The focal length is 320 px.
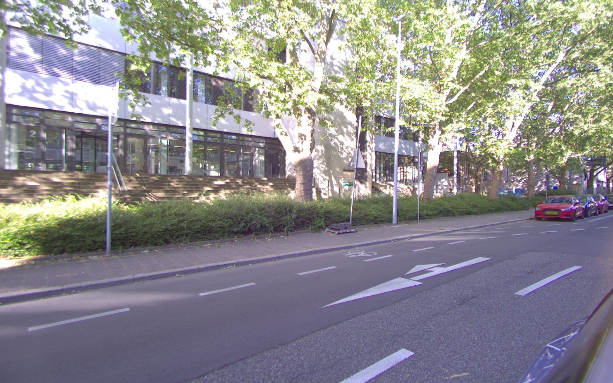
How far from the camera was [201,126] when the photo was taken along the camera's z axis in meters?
21.5

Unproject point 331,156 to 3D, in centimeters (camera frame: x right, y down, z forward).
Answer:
(206, -214, 2246)

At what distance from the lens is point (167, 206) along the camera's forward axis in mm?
8860

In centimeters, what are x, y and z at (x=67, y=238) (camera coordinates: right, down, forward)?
(-498, 103, 672)

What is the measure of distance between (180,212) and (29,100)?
13.7 metres

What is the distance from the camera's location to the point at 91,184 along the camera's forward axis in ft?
44.0

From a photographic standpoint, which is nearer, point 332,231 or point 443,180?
point 332,231

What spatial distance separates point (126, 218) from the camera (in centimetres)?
777

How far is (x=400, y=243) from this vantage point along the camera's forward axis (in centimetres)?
953

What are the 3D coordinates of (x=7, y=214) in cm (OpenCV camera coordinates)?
(-602, 53, 646)

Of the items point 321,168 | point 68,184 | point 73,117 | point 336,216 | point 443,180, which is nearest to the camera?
point 336,216

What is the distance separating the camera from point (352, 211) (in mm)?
11527

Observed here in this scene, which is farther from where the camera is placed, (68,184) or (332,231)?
(68,184)

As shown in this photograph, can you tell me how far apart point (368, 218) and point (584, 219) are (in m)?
14.0

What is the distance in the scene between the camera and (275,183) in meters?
19.5

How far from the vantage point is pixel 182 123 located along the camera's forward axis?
20707 mm

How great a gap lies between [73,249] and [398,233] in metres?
9.40

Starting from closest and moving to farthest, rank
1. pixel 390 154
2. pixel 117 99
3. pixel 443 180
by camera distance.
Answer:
pixel 117 99 < pixel 390 154 < pixel 443 180

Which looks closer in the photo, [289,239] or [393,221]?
[289,239]

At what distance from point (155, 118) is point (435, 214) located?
17.1 meters

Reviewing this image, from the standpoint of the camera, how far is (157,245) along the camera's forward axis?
305 inches

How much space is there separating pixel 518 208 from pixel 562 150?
1118 centimetres

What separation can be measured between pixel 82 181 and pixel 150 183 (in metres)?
2.62
